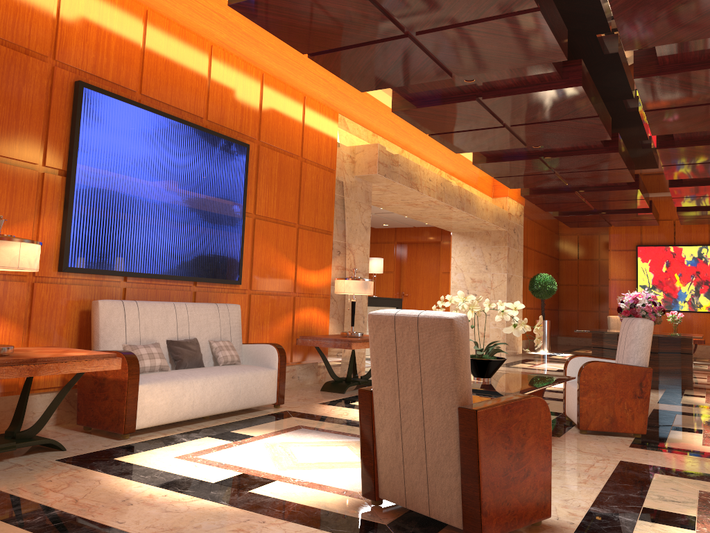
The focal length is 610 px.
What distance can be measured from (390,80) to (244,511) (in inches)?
181

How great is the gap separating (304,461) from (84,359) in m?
1.49

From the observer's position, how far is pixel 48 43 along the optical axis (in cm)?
450

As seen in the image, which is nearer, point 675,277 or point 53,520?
point 53,520

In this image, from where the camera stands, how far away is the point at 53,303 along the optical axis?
450 centimetres

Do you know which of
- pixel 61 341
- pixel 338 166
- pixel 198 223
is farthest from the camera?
pixel 338 166

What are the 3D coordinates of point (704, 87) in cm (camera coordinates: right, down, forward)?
(349, -155, 614)

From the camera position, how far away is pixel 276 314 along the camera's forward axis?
22.4ft

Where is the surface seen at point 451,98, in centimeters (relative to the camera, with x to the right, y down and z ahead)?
(109, -162, 696)

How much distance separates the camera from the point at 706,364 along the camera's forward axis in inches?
531

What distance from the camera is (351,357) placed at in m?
6.79

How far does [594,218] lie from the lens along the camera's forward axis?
48.5 feet

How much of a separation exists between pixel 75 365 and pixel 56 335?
999mm

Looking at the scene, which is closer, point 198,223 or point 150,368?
point 150,368

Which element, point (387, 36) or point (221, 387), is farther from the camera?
point (387, 36)

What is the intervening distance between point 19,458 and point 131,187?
225cm

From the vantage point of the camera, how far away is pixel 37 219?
4424 millimetres

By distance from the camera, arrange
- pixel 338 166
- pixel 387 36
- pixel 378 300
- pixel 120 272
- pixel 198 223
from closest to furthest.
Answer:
pixel 120 272 → pixel 387 36 → pixel 198 223 → pixel 338 166 → pixel 378 300

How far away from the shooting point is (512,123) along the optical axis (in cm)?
758

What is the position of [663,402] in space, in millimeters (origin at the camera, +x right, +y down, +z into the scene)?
(3551, 1853, 7078)

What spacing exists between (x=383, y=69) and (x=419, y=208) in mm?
5171

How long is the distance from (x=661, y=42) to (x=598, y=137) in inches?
116

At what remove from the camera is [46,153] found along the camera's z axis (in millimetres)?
4474
